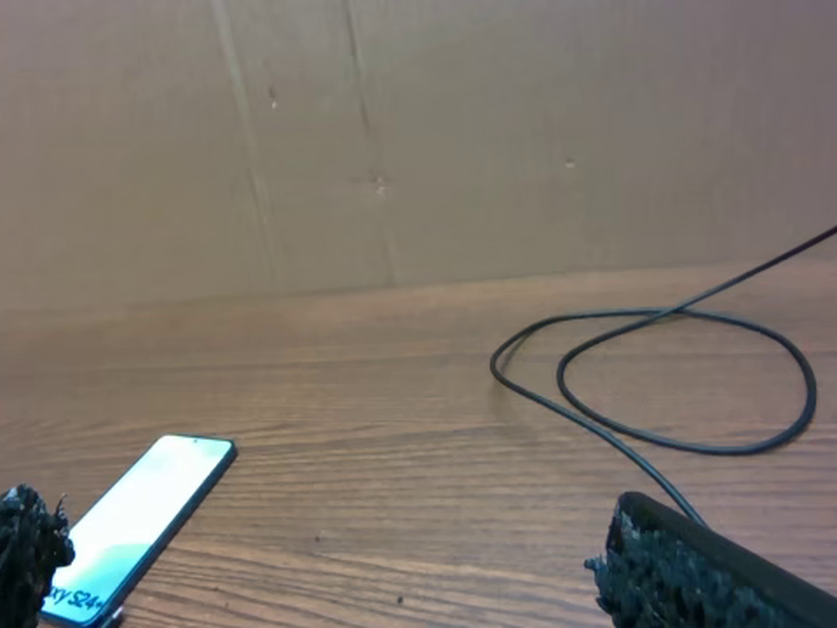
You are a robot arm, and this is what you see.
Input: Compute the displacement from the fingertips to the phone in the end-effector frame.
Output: Left 14 centimeters, then down 21 centimeters, then forward 20 centimeters
